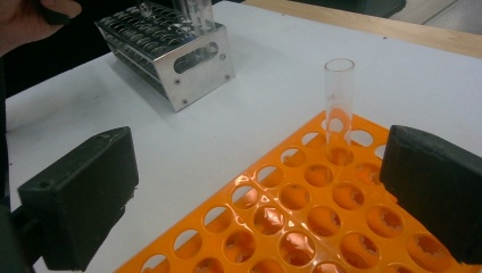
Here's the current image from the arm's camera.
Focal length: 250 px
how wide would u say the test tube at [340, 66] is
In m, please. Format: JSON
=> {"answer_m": 0.014}
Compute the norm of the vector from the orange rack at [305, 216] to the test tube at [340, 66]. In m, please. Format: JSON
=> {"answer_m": 0.086}
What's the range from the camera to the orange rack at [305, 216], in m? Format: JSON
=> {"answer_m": 0.144}
